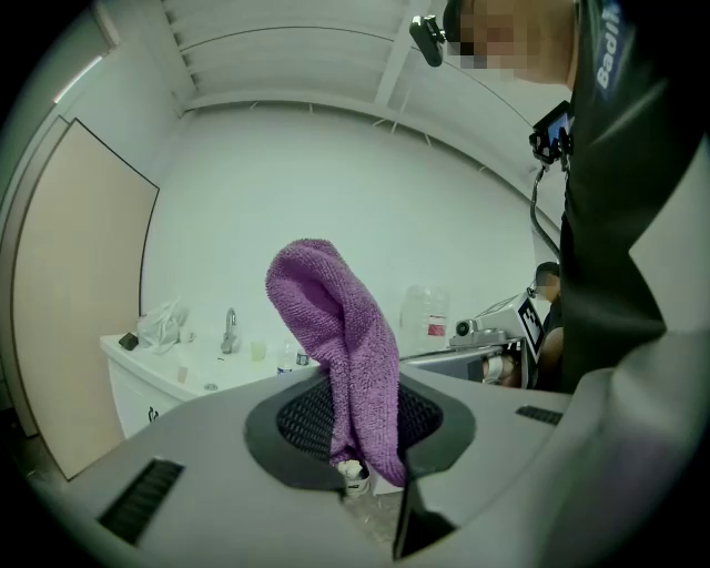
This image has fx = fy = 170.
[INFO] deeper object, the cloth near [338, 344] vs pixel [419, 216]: pixel [419, 216]
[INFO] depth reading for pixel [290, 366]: 23.4 inches
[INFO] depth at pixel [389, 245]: 42.4 inches
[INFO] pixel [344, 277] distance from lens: 3.5 inches
